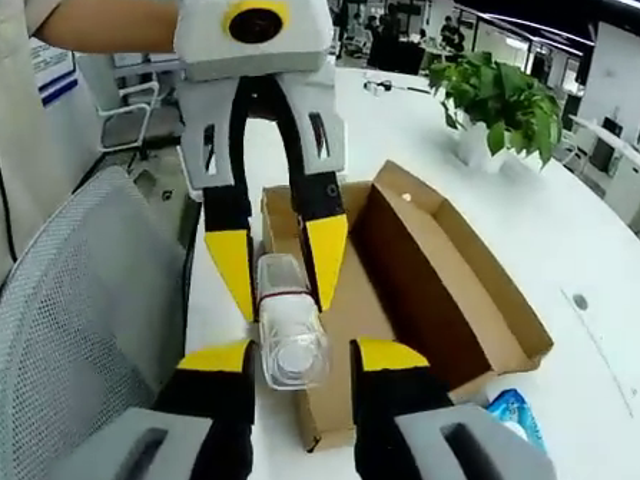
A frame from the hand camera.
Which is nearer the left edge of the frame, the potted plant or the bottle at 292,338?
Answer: the bottle
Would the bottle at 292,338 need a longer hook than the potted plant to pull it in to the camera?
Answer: no
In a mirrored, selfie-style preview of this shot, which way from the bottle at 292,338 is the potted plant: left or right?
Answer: left
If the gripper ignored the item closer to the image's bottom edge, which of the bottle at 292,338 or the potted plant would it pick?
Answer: the potted plant
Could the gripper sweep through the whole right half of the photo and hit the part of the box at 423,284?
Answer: yes
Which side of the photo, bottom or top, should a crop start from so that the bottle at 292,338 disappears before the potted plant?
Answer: bottom
